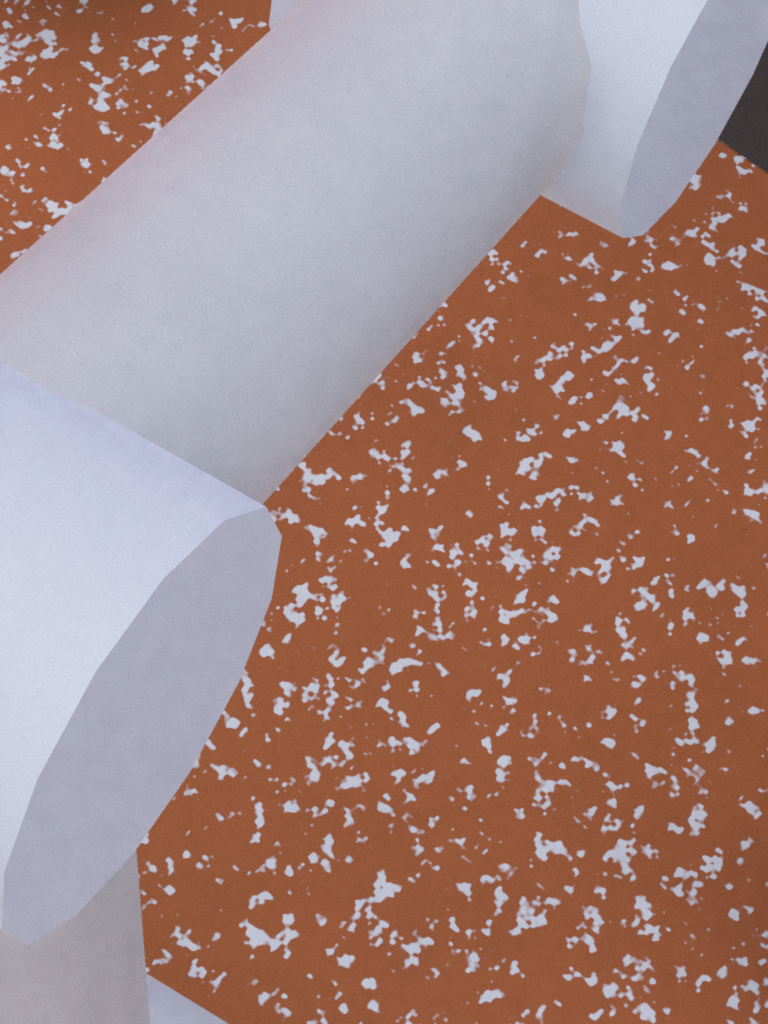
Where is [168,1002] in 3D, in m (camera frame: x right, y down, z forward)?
(-0.062, 0.142, 0.848)

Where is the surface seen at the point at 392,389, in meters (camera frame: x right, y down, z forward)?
(0.003, -0.046, 1.093)

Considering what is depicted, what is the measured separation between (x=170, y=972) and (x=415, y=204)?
39.8 centimetres

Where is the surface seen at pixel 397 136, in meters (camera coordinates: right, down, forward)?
(0.003, -0.086, 0.671)

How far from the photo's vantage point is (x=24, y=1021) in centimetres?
70.6

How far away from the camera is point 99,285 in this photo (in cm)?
61.2

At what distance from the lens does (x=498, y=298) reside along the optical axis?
43.76 inches

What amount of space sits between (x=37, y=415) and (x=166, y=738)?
0.247 feet

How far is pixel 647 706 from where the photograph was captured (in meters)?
1.035

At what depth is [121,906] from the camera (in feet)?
2.298

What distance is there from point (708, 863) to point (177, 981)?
18.6 cm

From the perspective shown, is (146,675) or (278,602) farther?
(278,602)

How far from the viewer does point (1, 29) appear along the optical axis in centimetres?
116.5

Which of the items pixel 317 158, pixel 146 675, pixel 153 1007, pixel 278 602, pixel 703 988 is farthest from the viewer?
pixel 278 602

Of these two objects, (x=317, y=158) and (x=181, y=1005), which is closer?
(x=317, y=158)

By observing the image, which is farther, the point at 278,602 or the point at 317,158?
the point at 278,602

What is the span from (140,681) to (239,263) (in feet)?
0.359

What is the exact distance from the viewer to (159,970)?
0.989m

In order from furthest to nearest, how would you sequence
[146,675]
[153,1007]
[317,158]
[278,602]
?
1. [278,602]
2. [153,1007]
3. [317,158]
4. [146,675]

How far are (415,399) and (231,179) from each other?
1.479 feet

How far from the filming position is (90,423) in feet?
1.898

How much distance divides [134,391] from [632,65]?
0.630 feet

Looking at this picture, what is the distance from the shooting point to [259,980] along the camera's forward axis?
0.987m
